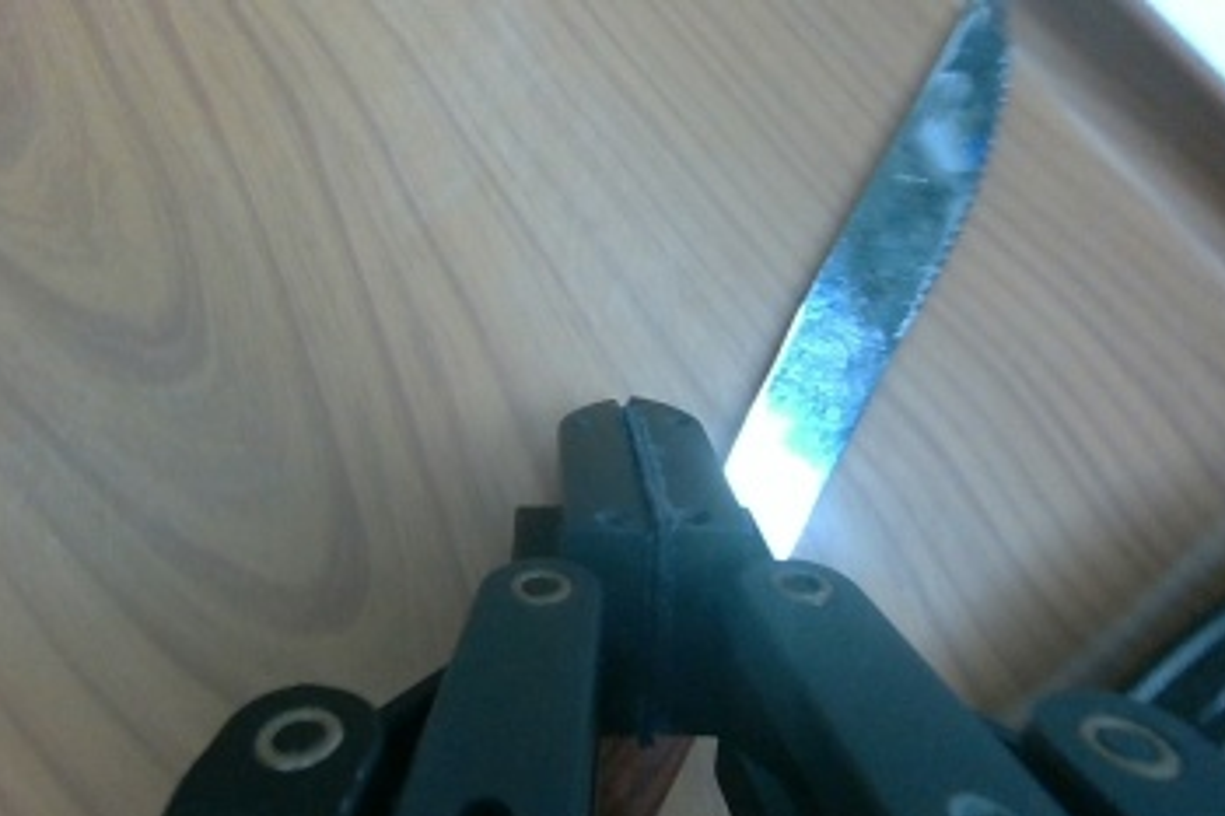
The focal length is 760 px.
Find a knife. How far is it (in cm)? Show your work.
Location: (862, 278)
Edge pixels: (833, 249), (923, 296)
Size in the image = √((923 − 833)² + (296 − 249)²) = 102 px
Actual size ≈ 1.5 cm
Depth = focal length × actual size / size in the image = 760 × 1.5 / 102 = 11.2 cm
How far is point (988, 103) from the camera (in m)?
0.12
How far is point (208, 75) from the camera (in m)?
0.12
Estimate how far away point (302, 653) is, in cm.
11.1
